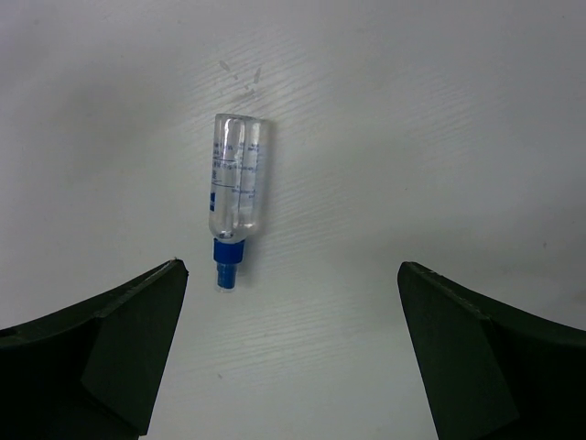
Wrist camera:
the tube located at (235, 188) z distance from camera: 24.9 cm
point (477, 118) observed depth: 22.4 cm
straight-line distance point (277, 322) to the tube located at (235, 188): 11.5 cm
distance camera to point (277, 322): 29.0 cm
